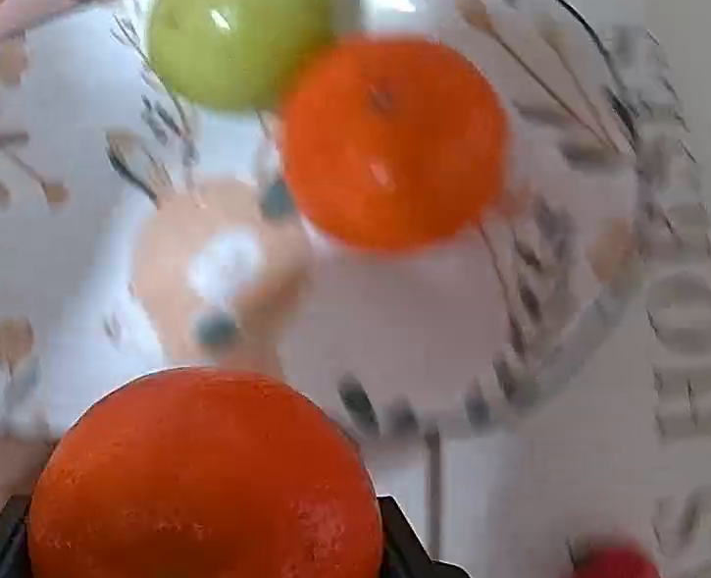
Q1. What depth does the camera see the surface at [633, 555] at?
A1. About 153 mm from the camera.

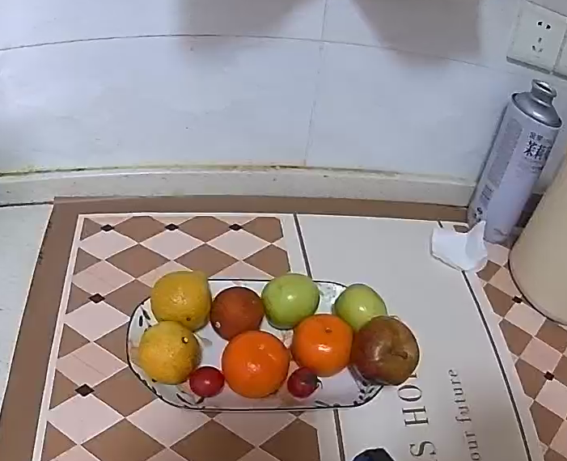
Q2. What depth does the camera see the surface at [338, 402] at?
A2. About 467 mm from the camera.

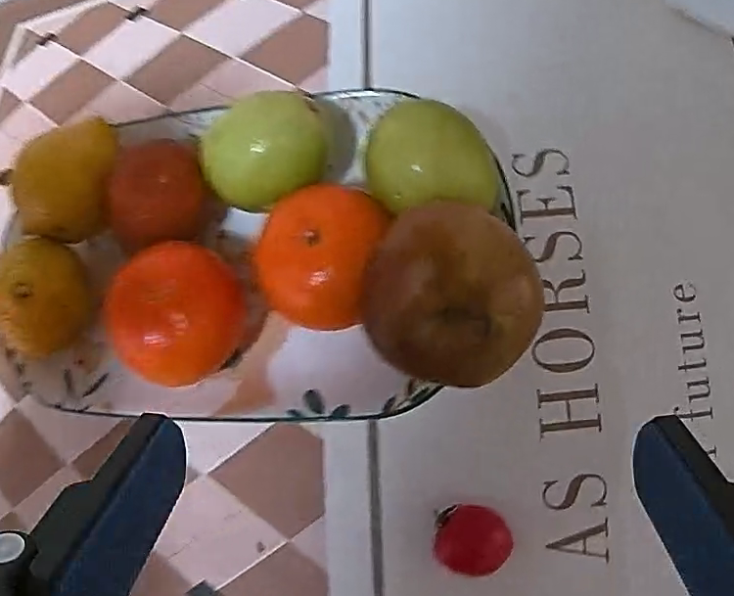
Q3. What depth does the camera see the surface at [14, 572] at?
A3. About 69 mm from the camera.

